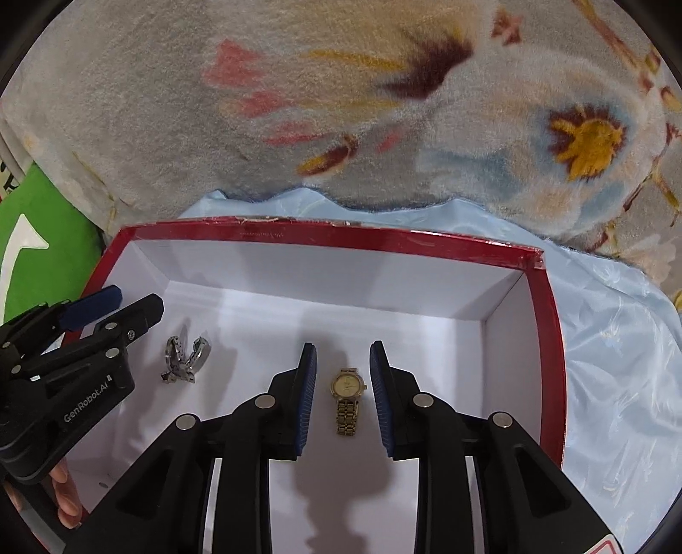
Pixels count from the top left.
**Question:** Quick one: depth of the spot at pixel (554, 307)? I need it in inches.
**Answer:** 3.7 inches

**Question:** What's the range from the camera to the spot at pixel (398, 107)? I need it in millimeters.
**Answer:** 132 millimeters

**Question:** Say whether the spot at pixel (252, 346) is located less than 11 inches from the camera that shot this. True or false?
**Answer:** True

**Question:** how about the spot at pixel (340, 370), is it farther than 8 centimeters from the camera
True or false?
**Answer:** True

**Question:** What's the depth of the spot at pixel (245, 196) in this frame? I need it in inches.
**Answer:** 9.3 inches

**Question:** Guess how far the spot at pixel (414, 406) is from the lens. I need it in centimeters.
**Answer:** 7.4 centimeters

